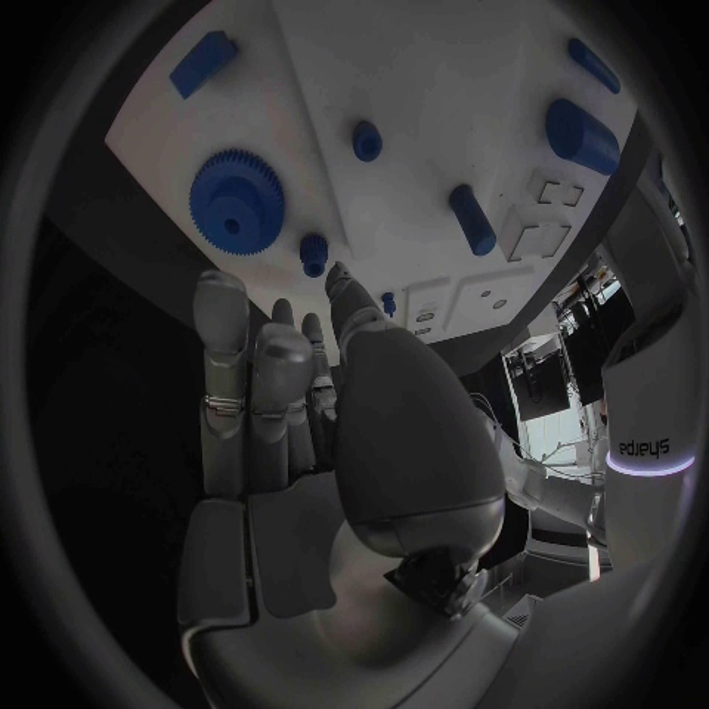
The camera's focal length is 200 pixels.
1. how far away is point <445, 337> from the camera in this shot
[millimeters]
329 mm
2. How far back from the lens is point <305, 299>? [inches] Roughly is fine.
8 in
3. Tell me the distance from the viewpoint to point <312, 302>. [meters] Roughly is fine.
0.21 m
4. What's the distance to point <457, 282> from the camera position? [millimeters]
204 mm
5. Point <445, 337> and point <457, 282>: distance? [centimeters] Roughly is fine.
14 cm
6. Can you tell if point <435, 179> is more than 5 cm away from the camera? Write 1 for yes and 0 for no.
1
